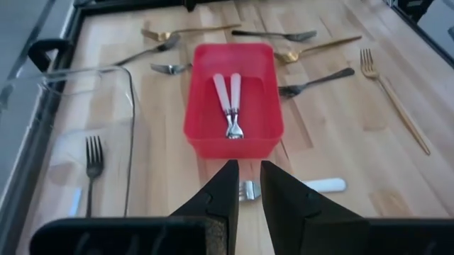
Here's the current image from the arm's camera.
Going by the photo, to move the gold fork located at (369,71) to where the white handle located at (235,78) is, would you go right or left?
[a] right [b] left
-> b
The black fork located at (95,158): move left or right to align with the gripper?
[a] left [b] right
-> b
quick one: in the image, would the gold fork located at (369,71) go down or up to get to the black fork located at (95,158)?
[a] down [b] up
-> a
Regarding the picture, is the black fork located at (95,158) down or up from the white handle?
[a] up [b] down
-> b
